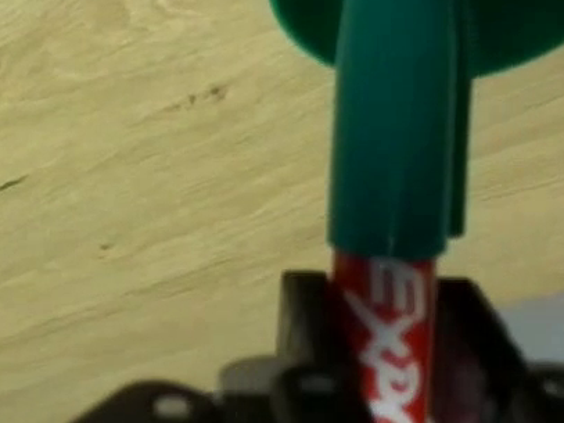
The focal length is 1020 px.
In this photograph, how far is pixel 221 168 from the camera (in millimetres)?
430

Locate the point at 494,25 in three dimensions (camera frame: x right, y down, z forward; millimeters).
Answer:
(45, -40, 228)

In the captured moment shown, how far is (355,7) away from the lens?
16.2 cm

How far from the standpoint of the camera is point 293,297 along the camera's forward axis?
158mm

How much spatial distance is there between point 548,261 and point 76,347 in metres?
0.26

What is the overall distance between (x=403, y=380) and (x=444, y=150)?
3.5 centimetres

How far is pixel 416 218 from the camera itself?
0.15 metres

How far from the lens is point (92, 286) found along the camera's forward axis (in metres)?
0.51

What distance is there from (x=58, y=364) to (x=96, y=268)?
4.76 inches

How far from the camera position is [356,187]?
6.19 inches

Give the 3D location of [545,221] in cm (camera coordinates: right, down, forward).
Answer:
(11.9, 0.5, 48.1)

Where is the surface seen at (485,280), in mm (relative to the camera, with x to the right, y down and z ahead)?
(102, 35, 527)

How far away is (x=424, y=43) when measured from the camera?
15.8 cm

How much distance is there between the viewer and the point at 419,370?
6.24 inches

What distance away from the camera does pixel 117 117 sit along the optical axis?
1.301 ft

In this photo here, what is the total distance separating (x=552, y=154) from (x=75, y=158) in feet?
0.65

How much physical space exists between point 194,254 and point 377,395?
0.34 m

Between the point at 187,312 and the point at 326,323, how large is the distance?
0.40 meters
